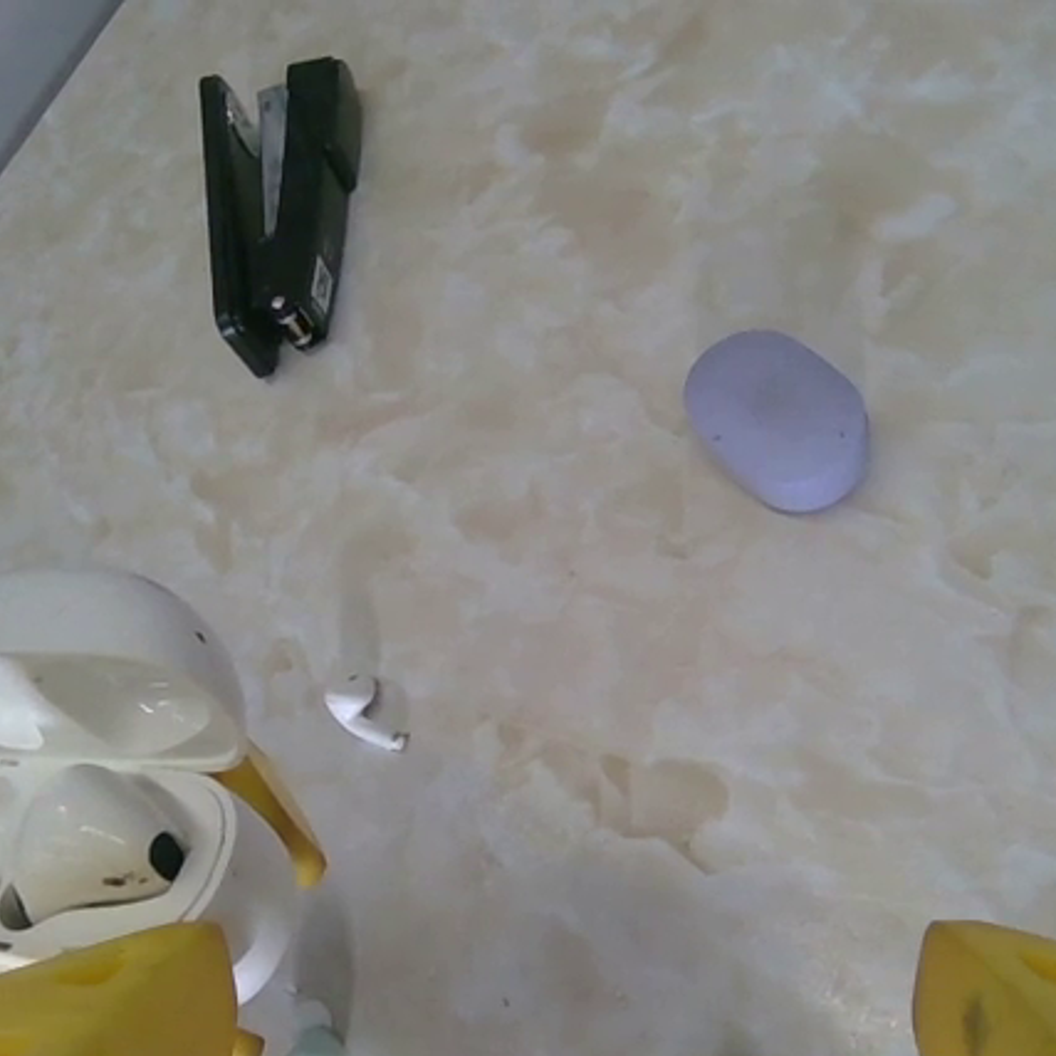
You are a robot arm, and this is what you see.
Q1. If the camera pans right, will the black stapler at (x=280, y=179) drift toward the middle of the frame?
A1. No.

Q2. Because of the black stapler at (x=280, y=179), which side of the frame is the risky lane, right or left?
A2. Left.

Q3. To slide the white earbud at (x=352, y=698) toward the centre of the photo, which side of it should I push, right or left?
A3. Left.

